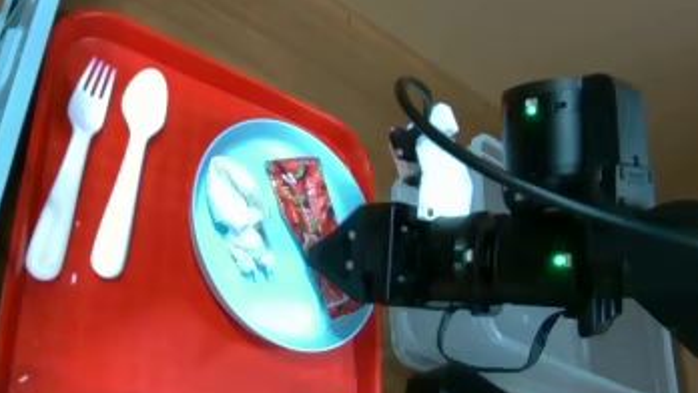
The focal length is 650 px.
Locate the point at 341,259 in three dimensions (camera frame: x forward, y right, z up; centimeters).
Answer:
(46.5, -0.6, -4.5)

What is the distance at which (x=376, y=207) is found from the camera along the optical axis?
0.439 metres

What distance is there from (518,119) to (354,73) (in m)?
0.290

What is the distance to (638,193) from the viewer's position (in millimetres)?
374

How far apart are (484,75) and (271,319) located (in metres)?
0.442

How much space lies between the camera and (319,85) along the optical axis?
0.612 meters

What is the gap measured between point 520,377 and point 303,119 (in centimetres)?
29.1

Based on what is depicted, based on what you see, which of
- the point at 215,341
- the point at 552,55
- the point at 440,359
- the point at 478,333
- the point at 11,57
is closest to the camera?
the point at 11,57

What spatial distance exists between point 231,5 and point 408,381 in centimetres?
35.6

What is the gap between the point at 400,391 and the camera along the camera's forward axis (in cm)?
54.7

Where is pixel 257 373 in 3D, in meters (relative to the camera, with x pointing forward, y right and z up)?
(0.448, -0.064, -0.125)

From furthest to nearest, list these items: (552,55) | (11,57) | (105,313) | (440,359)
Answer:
(552,55) > (440,359) > (105,313) > (11,57)

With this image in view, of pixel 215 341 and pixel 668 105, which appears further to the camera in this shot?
pixel 668 105

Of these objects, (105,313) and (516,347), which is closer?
(105,313)

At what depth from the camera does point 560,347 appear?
0.726m

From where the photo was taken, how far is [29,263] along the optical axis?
1.161ft

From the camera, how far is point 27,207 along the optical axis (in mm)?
359

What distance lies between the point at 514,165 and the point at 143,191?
0.236 m

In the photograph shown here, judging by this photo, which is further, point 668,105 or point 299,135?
point 668,105

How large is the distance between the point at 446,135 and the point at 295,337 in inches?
7.03

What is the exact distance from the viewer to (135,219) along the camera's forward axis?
0.420 metres

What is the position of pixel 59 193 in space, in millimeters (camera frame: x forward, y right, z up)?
(380, -177, 3)

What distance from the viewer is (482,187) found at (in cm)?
54.8
